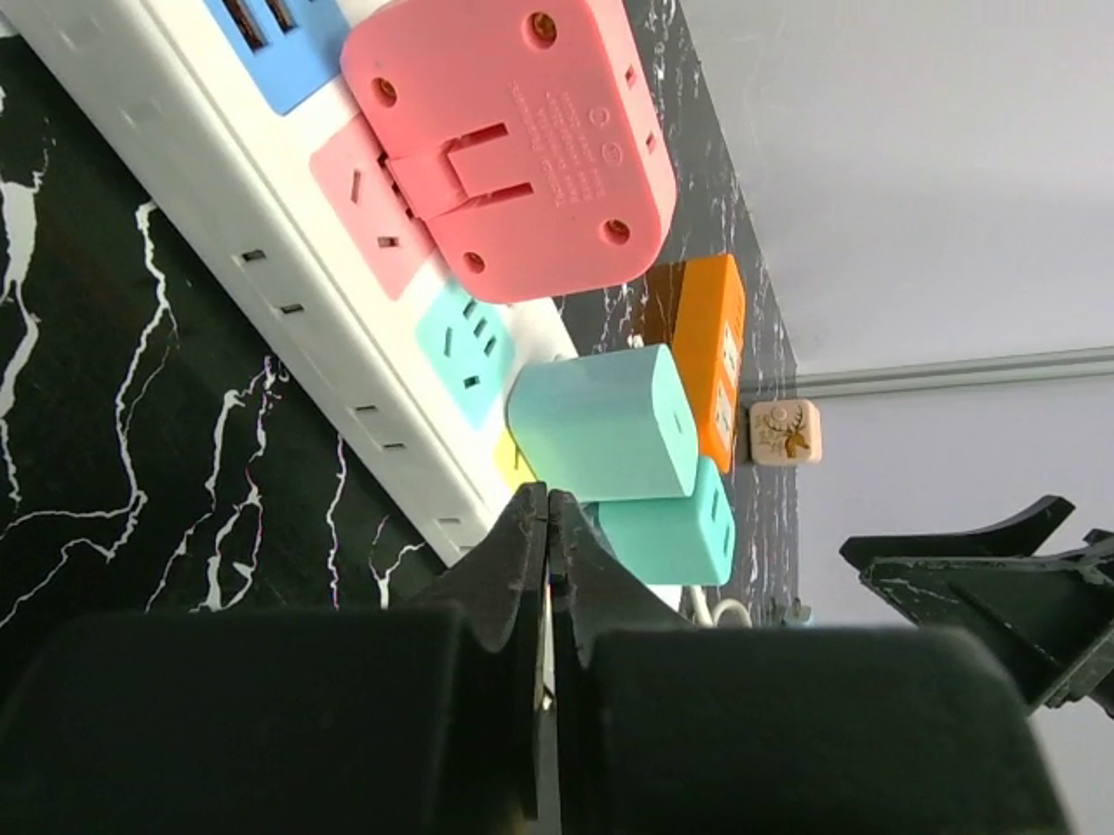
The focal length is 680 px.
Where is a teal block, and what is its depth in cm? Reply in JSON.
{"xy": [601, 425], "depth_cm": 17.6}
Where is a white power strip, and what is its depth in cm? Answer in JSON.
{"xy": [152, 70], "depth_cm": 10.8}
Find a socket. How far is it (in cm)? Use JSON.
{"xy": [465, 343], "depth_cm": 17.2}
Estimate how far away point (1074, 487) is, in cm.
78.6
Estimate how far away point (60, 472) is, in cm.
11.4
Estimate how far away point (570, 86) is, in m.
0.121
